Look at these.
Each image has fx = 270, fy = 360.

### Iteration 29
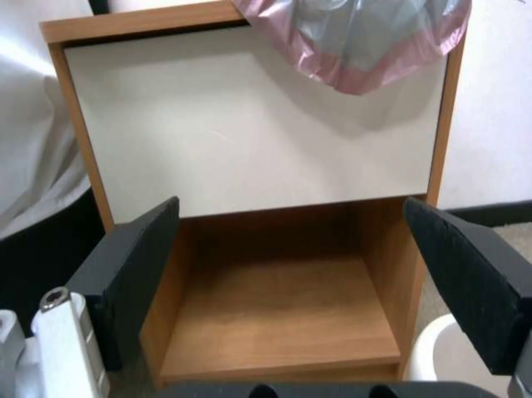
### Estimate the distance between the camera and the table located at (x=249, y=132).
27.4 cm

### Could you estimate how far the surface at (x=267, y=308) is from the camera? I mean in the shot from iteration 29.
49.7 cm


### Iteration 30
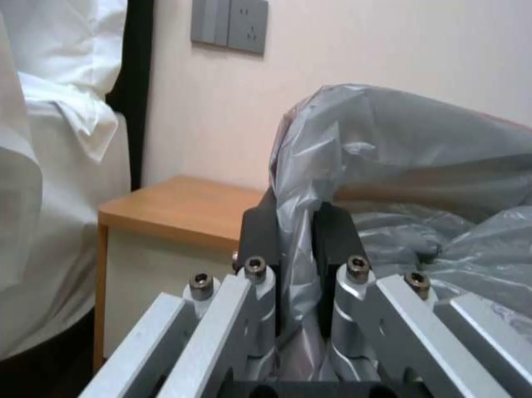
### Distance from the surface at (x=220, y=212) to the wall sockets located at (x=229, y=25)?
37.7 cm

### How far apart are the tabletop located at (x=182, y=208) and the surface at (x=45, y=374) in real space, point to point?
25.8 cm

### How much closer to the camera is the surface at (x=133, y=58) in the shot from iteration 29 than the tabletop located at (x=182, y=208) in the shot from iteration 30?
15.5 cm

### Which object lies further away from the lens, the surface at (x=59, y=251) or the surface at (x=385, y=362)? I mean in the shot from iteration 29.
the surface at (x=385, y=362)

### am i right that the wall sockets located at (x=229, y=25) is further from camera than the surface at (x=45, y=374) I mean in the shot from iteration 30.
yes

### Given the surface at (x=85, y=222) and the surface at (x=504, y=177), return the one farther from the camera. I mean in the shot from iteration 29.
the surface at (x=504, y=177)

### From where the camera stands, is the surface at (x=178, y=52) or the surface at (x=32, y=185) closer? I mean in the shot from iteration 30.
the surface at (x=32, y=185)

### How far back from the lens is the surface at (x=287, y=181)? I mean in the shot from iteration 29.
29.3 cm

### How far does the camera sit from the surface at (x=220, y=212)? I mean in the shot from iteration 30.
41.4 cm

